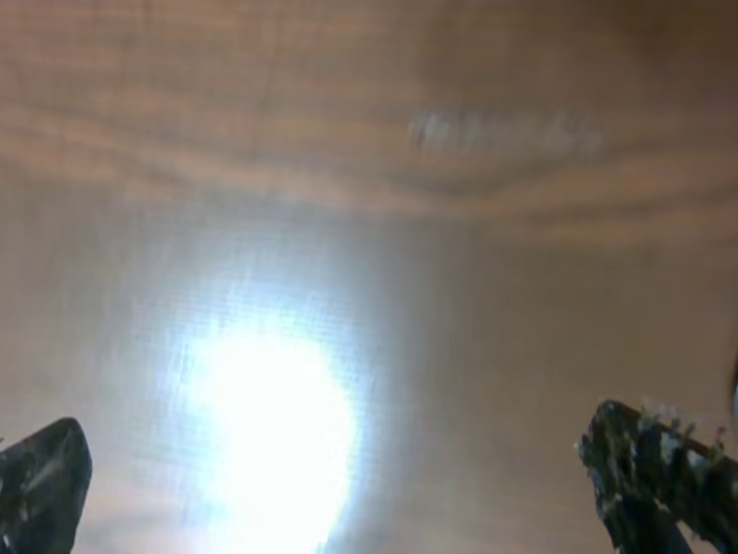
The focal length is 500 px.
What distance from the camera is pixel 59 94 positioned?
0.759ft

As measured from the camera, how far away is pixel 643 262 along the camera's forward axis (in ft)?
0.773

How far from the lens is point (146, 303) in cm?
25.7

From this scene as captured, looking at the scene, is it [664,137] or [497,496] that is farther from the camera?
[497,496]

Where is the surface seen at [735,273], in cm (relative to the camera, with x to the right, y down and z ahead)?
(16.1, -0.2, 23.4)

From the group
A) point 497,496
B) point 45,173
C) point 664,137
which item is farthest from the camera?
point 497,496

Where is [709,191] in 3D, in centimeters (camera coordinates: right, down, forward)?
(14.5, -3.7, 22.6)

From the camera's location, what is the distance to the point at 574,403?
25.5 centimetres

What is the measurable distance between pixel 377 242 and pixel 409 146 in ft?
0.152

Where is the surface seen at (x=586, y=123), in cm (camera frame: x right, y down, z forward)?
(9.3, -6.6, 22.2)

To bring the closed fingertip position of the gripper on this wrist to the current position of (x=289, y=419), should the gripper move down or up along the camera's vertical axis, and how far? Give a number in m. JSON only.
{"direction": "down", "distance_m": 0.043}

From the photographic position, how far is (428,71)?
220mm

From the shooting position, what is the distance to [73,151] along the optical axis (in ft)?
0.782

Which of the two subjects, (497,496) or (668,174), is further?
(497,496)

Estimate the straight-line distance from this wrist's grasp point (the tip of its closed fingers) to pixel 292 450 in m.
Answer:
0.193

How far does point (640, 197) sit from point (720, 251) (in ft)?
0.140

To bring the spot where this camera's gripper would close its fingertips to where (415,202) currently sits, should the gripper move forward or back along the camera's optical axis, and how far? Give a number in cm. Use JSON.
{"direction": "forward", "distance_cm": 14.0}

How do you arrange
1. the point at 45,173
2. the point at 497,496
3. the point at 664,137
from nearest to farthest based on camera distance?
the point at 664,137, the point at 45,173, the point at 497,496

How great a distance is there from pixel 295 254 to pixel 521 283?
0.356 ft

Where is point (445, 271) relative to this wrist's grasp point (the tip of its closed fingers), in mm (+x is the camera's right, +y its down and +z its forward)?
(45, -37, 148)

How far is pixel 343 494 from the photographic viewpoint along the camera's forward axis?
0.915ft

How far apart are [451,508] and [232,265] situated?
6.93 inches

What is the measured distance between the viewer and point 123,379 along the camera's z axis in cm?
27.0

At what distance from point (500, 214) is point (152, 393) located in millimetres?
208

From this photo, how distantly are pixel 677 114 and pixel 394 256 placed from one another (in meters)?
0.132

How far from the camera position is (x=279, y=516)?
0.939ft
